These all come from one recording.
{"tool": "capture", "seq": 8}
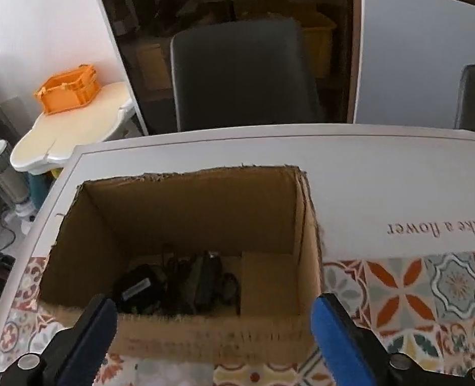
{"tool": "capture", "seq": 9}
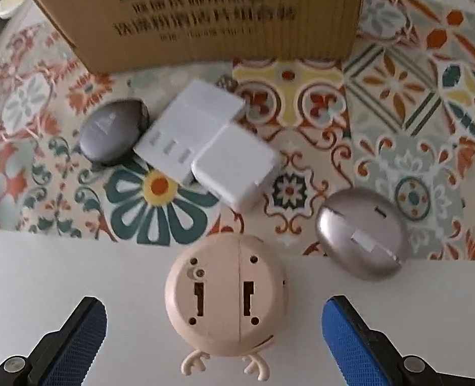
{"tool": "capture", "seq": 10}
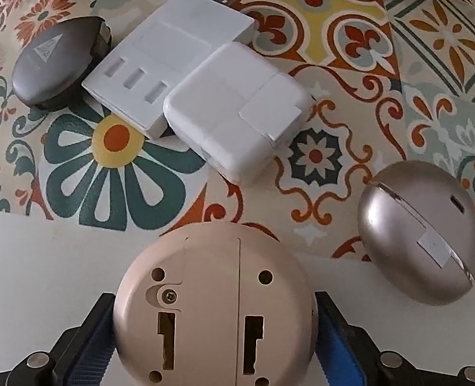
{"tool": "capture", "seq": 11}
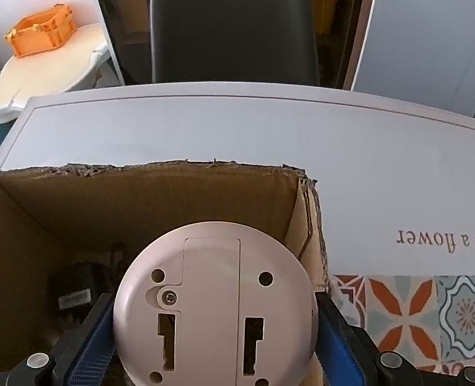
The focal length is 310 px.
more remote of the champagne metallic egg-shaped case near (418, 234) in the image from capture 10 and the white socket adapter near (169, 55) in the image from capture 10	white socket adapter
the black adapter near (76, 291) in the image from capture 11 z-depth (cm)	24.4
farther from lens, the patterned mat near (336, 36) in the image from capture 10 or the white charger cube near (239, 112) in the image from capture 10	patterned mat
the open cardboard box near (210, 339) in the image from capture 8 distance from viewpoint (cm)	22.4
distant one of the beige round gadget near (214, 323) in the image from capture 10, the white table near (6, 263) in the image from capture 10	white table
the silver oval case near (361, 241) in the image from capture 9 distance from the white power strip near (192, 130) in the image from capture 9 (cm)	13.2
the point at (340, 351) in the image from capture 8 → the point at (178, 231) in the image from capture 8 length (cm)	28.8
